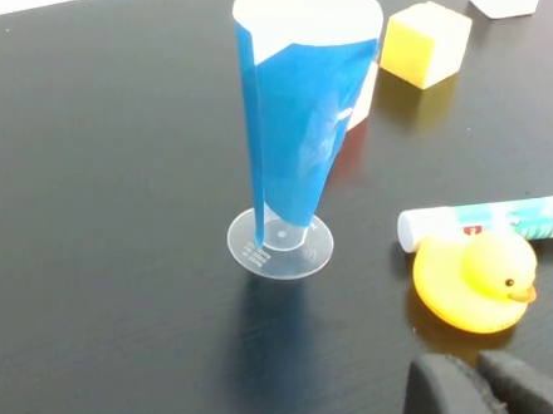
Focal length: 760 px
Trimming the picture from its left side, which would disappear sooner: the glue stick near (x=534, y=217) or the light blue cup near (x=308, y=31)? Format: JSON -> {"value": "the light blue cup"}
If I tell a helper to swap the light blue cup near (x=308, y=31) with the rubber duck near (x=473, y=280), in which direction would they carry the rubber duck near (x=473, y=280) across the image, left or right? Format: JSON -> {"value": "left"}
